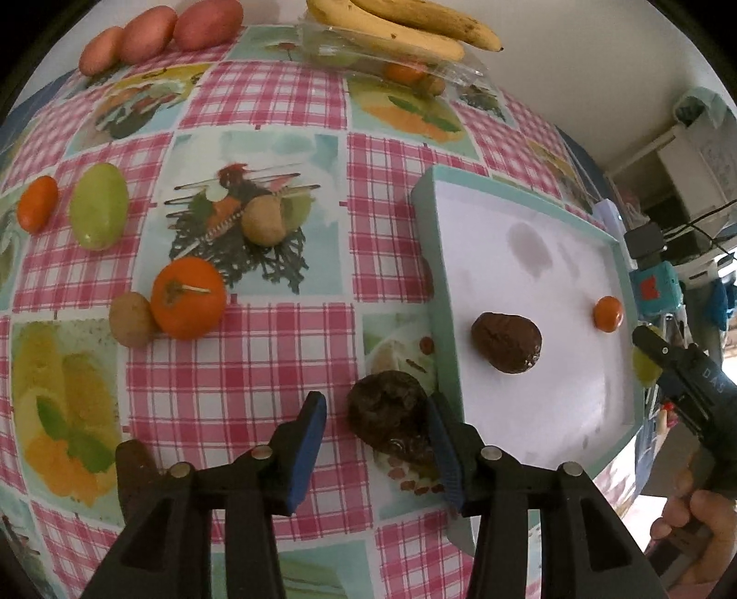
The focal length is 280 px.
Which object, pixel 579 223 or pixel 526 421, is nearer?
pixel 526 421

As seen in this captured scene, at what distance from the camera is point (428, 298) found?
0.16 meters

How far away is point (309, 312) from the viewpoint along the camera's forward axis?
0.14 m

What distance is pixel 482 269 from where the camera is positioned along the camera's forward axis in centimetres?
17.8

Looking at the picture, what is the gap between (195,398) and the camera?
110 millimetres

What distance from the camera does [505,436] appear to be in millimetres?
160

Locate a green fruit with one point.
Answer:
(99, 205)

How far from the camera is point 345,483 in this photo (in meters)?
0.13

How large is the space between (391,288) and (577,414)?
7.89 inches

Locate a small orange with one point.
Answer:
(38, 202)

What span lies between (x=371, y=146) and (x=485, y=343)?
0.490ft

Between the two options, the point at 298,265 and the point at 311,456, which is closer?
the point at 311,456

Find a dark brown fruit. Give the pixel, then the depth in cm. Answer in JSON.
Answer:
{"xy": [506, 342], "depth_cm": 14.3}

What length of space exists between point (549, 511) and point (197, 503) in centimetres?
9.9

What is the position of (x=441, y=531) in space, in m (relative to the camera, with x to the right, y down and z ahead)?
(0.042, 0.127, 0.136)

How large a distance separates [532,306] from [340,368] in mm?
150

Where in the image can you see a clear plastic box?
(392,57)

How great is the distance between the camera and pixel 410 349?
0.15m

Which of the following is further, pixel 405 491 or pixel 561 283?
pixel 561 283

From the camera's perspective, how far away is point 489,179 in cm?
16.2

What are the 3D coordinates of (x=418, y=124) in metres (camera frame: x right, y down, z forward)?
(0.037, -0.165, 0.190)
